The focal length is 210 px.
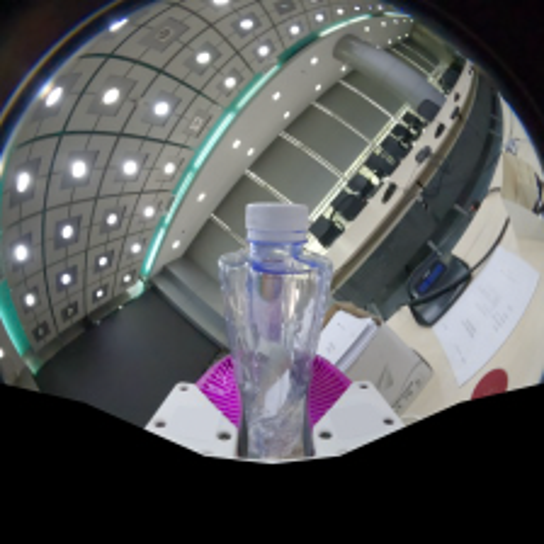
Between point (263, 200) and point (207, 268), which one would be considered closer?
point (263, 200)

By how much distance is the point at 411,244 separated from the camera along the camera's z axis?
1.57 metres

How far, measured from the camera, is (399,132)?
3.76 metres

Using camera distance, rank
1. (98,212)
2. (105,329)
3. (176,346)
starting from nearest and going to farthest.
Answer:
(98,212) → (105,329) → (176,346)

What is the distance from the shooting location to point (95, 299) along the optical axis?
2.59 m

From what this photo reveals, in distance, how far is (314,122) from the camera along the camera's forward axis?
425.8cm

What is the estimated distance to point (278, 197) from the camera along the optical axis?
478.8 centimetres

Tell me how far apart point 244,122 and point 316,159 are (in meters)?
2.23

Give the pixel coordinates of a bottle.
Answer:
[278,341]

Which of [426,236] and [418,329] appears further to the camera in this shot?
[426,236]

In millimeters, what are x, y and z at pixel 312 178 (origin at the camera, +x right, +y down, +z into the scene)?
(907, -2163, 4593)

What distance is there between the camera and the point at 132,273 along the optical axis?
3426 mm

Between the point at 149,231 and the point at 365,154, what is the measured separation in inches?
198.24

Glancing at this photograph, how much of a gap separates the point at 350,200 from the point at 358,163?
1.28 metres

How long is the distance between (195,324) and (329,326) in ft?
14.01

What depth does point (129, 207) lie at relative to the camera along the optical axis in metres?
2.19

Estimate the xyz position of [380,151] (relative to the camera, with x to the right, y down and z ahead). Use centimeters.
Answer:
(264.4, -295.0, 414.3)

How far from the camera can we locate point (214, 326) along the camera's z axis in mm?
4441
